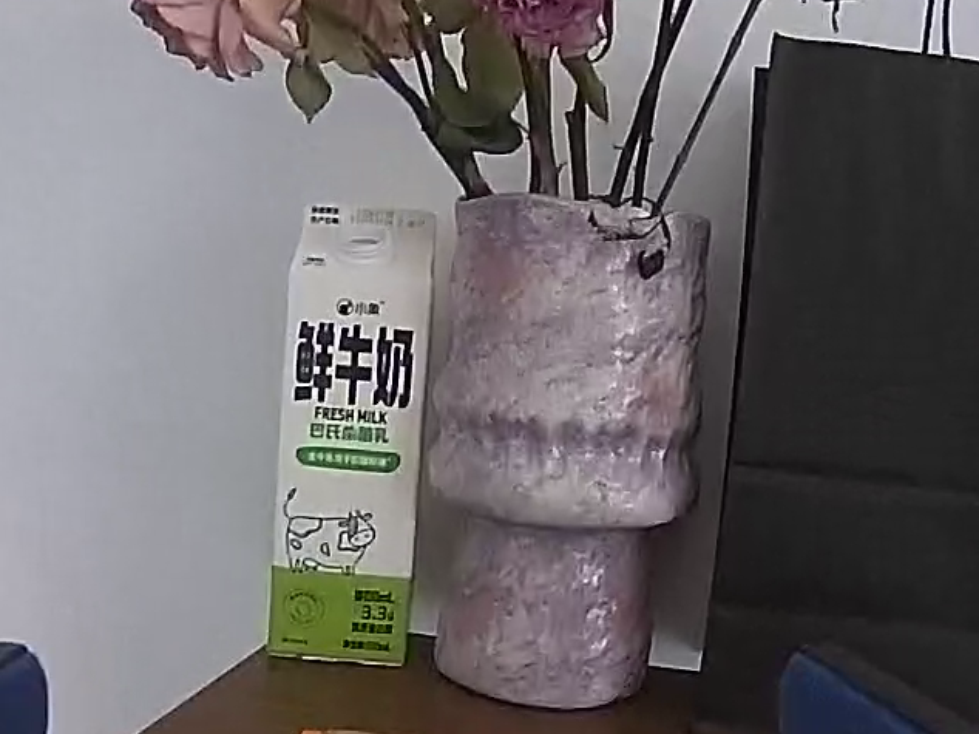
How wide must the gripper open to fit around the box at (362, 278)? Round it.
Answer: approximately 3 inches
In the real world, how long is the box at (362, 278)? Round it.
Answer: approximately 9 inches
